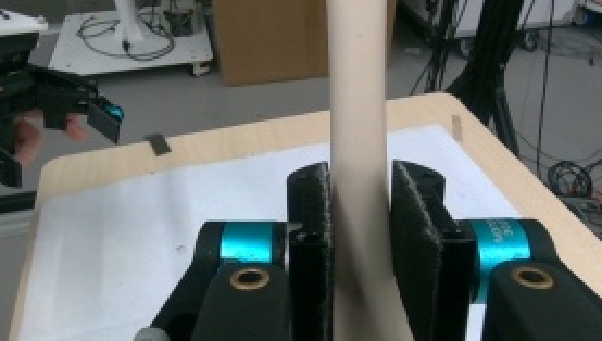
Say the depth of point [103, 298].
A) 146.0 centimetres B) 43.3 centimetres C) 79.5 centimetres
B
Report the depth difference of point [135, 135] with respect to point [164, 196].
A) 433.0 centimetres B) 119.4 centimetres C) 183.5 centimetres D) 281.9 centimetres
B
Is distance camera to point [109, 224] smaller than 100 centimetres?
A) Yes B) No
A
